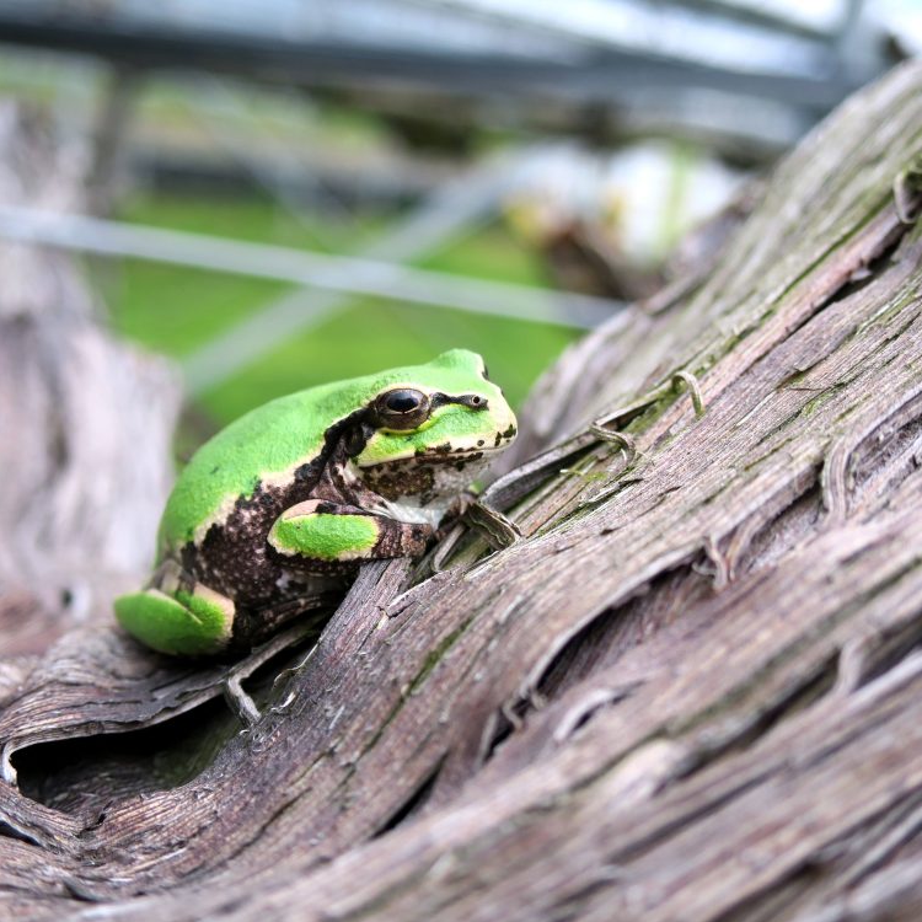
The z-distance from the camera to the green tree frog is 130 millimetres.
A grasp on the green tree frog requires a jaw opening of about 14 millimetres.
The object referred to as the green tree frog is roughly 33 millimetres long.
